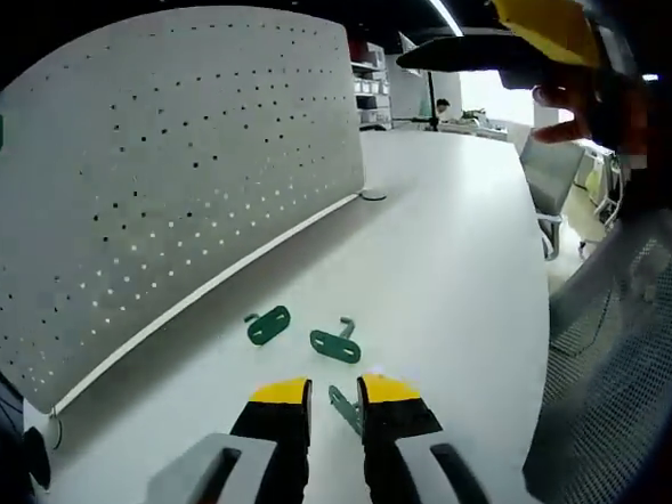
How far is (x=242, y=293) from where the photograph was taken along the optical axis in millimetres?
268

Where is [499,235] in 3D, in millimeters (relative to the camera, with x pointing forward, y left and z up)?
(302, -244, 28)

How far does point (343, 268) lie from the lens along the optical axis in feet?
0.936

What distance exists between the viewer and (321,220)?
40.4 cm

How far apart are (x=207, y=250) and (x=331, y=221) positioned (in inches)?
8.01

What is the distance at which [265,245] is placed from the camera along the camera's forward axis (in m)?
0.343

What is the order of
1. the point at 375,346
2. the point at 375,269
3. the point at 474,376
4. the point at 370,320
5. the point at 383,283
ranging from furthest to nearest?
the point at 375,269, the point at 383,283, the point at 370,320, the point at 375,346, the point at 474,376

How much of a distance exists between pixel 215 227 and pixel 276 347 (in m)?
0.165

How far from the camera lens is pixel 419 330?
195 mm

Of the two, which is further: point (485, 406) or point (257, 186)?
point (257, 186)

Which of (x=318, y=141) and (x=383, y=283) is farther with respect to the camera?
(x=318, y=141)

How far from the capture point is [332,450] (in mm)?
118

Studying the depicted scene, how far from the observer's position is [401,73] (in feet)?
13.090

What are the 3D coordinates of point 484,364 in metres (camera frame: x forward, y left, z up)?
(0.152, -0.120, -0.088)

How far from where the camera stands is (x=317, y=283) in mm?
269

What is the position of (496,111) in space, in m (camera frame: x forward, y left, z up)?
(3.671, -3.451, 3.073)

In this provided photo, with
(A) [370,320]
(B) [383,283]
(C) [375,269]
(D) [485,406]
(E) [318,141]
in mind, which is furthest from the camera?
(E) [318,141]

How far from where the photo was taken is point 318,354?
189 mm

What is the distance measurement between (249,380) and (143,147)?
0.813 ft

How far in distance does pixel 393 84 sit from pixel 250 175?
17.578ft

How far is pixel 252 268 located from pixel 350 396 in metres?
0.215

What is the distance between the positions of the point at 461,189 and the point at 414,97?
4.983 metres

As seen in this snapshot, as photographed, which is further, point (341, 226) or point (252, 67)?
point (341, 226)
